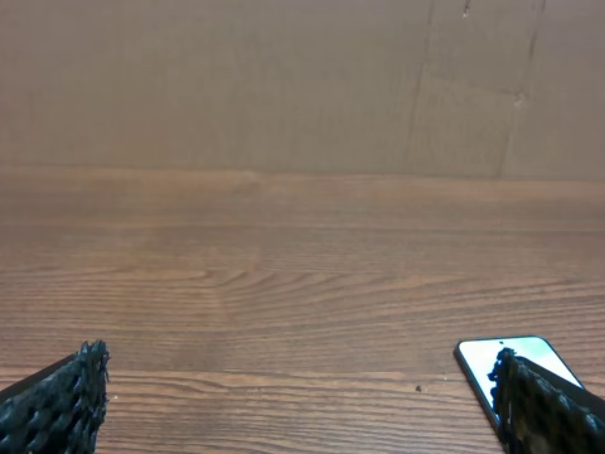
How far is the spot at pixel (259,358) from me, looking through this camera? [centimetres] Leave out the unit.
30.8
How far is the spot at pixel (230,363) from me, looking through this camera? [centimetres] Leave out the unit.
30.4
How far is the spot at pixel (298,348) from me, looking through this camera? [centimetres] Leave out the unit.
31.8
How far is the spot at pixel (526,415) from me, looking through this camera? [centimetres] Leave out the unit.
8.6
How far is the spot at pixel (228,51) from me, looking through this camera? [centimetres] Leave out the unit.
54.4
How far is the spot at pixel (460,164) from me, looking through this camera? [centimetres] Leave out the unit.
61.8
